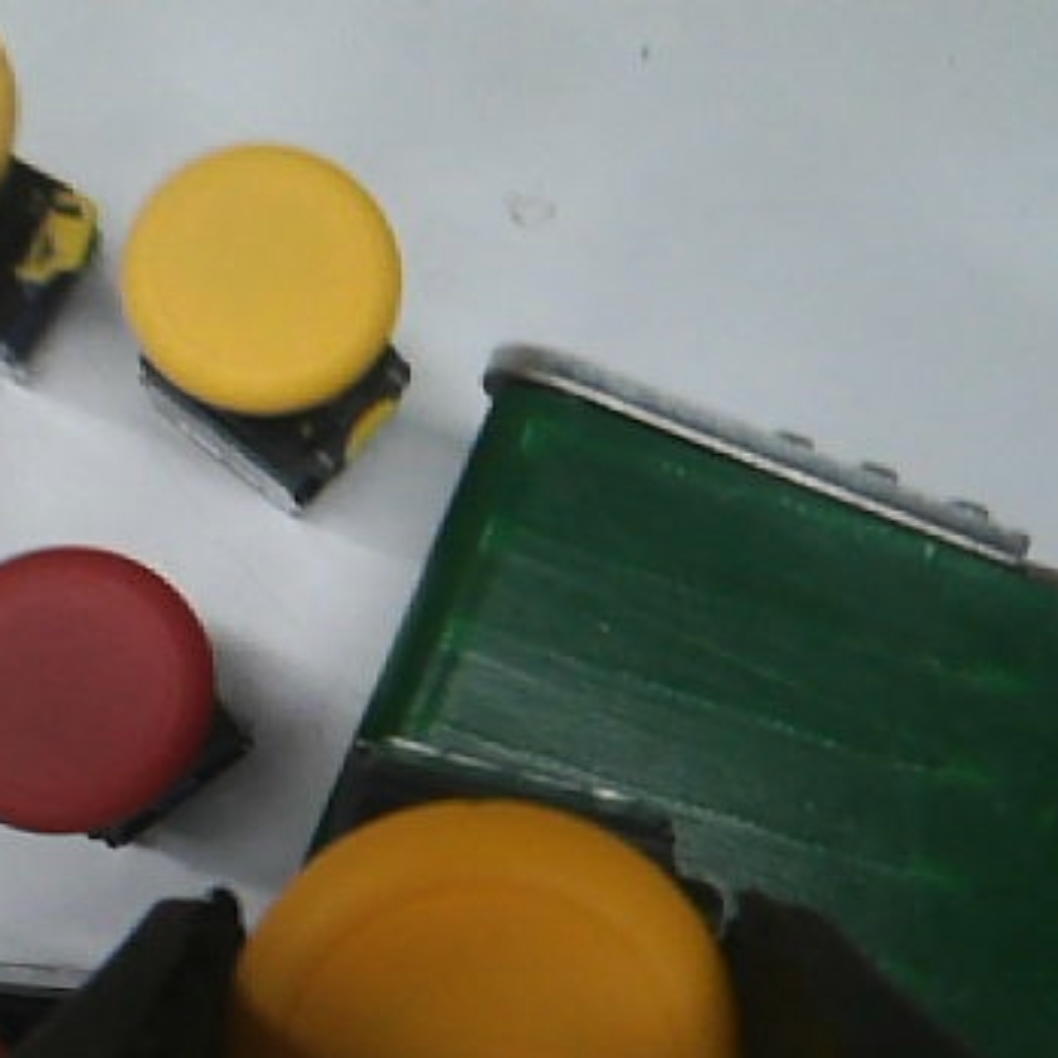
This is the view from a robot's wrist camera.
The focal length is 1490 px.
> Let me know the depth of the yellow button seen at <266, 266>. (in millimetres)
204 mm
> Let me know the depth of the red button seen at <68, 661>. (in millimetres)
194 mm
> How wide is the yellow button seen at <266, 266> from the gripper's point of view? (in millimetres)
37 mm
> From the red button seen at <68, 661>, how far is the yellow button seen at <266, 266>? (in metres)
0.060 m
